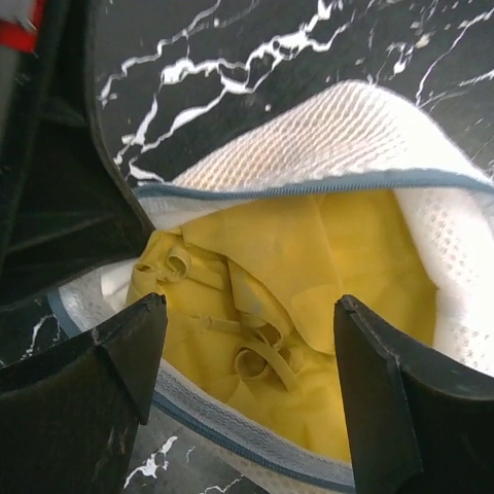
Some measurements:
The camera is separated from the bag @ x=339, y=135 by 177 millimeters.
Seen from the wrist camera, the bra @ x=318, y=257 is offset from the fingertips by 29 millimeters right.
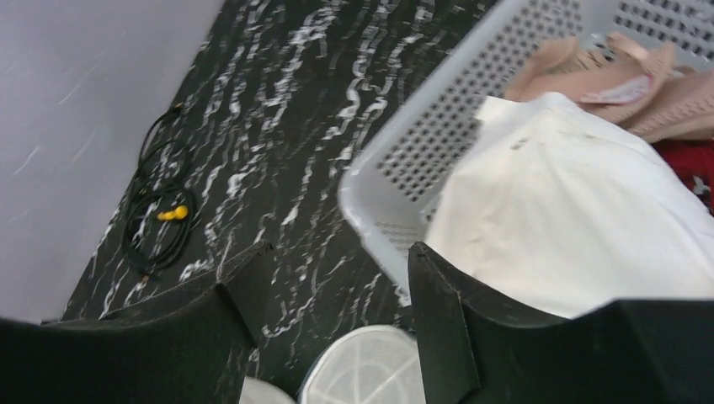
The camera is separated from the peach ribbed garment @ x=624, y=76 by 290 millimeters.
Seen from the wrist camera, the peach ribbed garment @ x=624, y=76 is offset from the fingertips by 225 millimeters right.
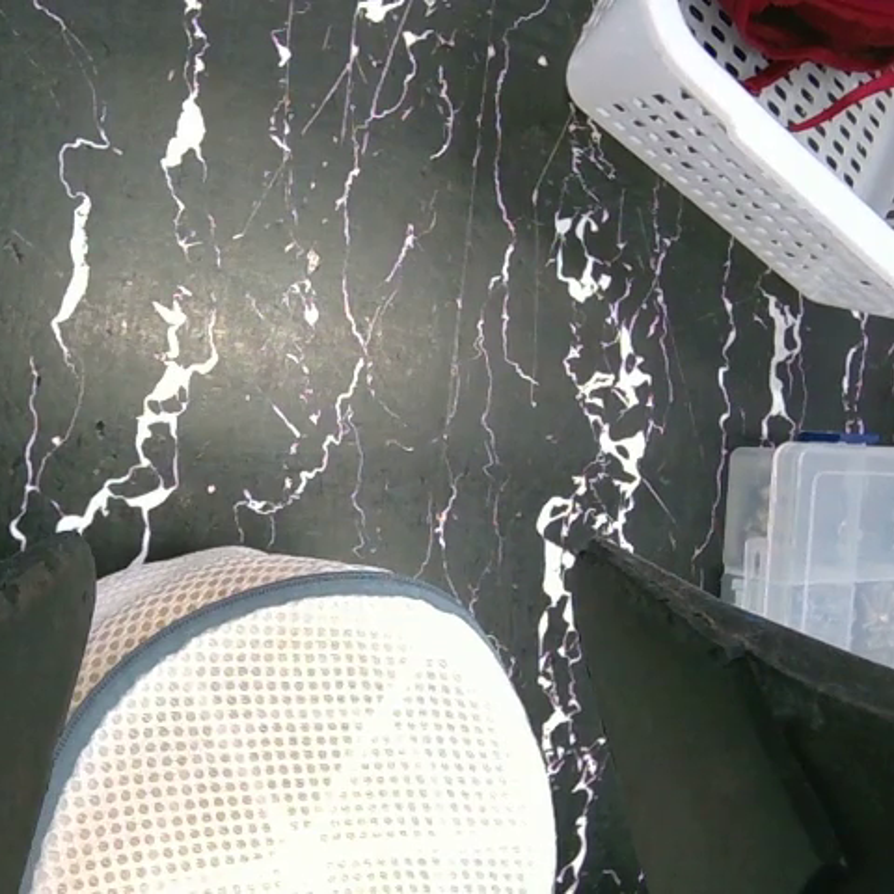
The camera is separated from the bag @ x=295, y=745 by 221 millimeters.
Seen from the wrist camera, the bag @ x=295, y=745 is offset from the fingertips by 11 millimeters left.
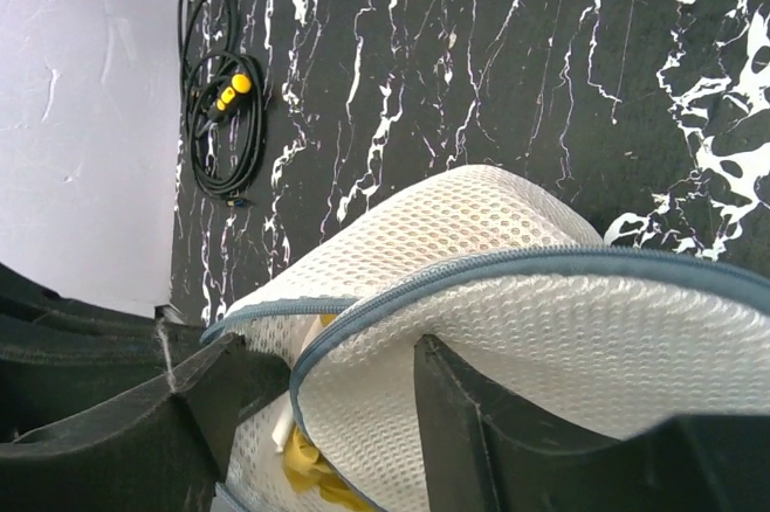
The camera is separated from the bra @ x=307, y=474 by 173 millimeters.
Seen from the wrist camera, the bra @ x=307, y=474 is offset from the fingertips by 8 millimeters left.
